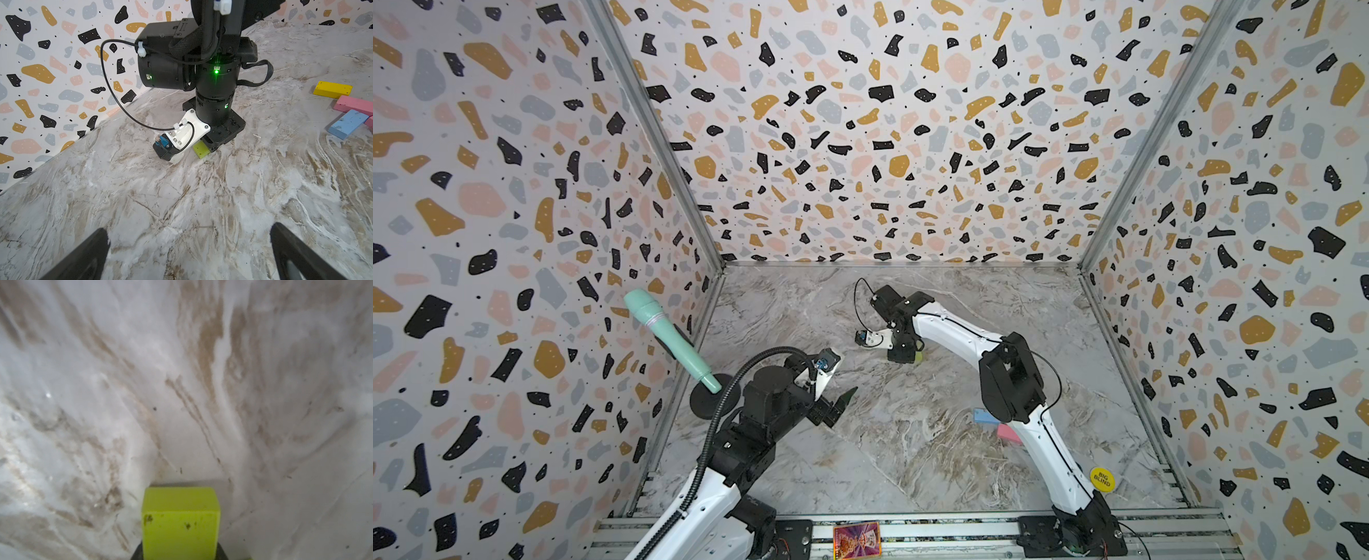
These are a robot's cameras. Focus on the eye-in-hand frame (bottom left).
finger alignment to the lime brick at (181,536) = right 0.0 inches, then up 1.0 inches
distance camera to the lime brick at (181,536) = 2.9 inches
